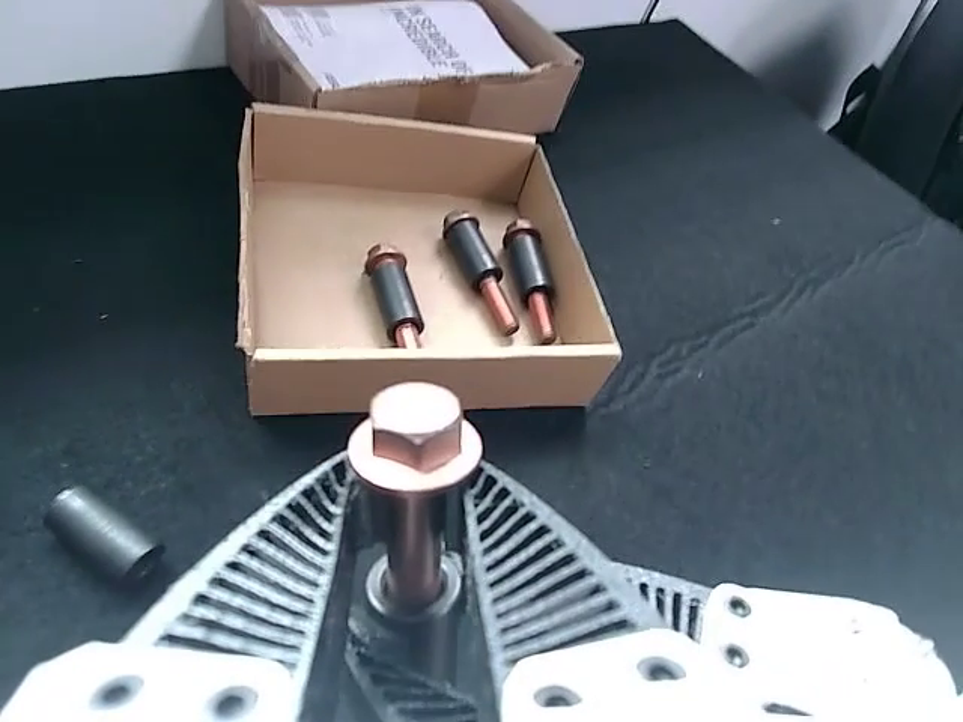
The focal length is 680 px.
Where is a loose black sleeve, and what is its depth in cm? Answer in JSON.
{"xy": [103, 537], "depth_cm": 21.9}
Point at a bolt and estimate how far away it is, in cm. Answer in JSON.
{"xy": [414, 433], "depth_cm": 11.0}
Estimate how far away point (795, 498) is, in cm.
33.7
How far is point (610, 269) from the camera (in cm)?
40.9
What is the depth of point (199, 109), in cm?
38.6
